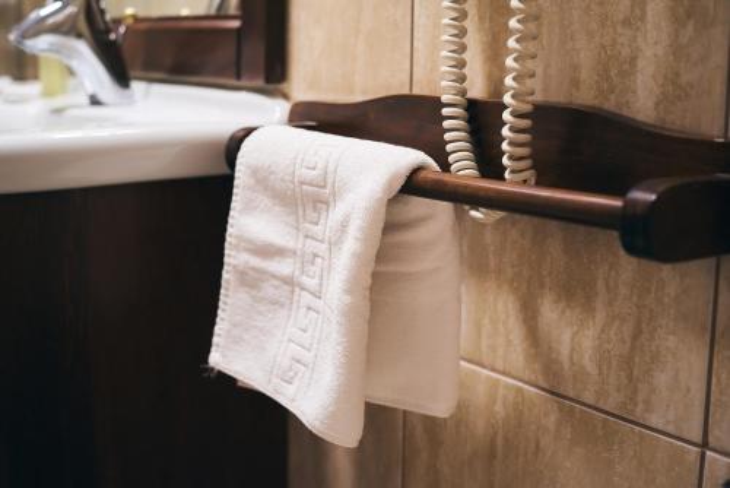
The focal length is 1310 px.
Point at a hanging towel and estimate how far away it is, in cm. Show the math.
Pixel: (337, 282)
Edges: (300, 130), (358, 440)
Apparent span = sqrt((358 - 300)^2 + (440 - 130)^2) = 315 px
True span ≈ 25.0 cm
Distance from the camera = focal length * true span / apparent span = 1310 * 25.0 / 315 = 104.0 cm
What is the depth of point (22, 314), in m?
1.13
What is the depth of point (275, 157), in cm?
108.7
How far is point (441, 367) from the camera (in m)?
1.02
